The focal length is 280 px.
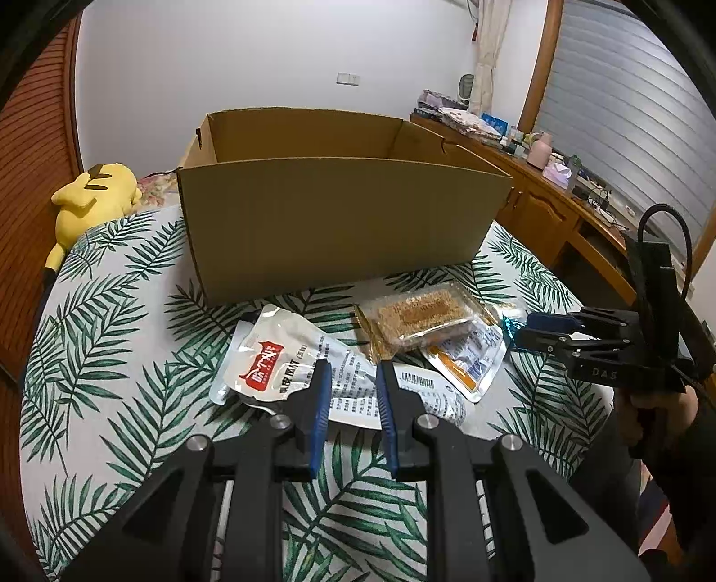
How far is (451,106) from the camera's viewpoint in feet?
5.502

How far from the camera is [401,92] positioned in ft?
5.790

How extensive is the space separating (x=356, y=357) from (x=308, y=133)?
0.326 metres

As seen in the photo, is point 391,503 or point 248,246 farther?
point 248,246

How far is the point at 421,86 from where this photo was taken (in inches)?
69.60

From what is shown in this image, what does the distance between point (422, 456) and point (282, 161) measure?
0.163 m

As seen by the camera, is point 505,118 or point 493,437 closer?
point 493,437

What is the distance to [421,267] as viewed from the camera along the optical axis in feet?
0.974

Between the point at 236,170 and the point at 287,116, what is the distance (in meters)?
0.249

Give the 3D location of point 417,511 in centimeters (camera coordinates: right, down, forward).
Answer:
(3.7, 13.5, 12.8)

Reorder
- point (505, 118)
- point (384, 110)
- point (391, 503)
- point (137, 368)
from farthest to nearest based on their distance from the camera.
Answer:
point (384, 110) > point (505, 118) > point (137, 368) > point (391, 503)

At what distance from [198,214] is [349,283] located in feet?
0.503

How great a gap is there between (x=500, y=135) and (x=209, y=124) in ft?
6.134

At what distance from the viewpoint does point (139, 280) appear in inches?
8.43

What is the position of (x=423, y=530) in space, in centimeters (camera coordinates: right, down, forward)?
(4.0, 14.4, 11.7)

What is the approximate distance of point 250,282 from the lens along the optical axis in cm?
21.2

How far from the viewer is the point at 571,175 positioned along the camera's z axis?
3.743 feet

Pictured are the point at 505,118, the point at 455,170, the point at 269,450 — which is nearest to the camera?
the point at 269,450

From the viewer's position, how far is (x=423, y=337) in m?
0.202

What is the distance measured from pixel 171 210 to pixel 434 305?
35.6 cm

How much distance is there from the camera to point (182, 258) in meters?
0.248

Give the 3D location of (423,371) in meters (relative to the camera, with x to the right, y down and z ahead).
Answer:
(0.051, 0.062, 0.202)

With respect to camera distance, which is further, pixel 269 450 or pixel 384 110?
pixel 384 110
